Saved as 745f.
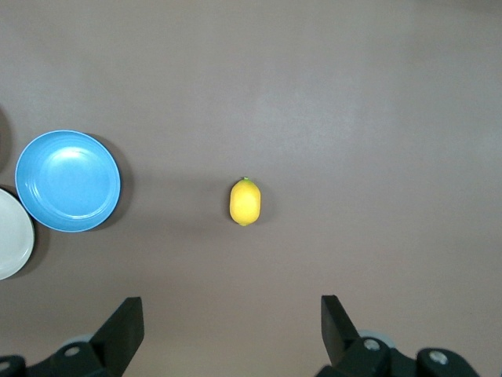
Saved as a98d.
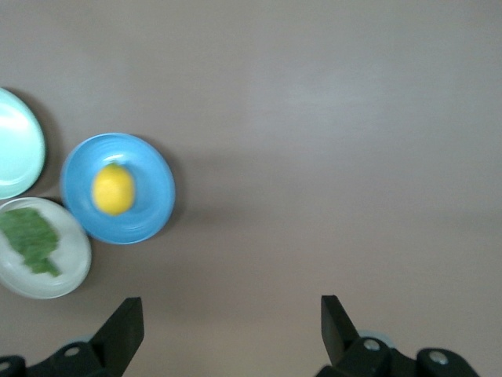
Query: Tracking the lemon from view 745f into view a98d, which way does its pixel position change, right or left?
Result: left
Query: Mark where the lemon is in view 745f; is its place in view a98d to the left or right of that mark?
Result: left
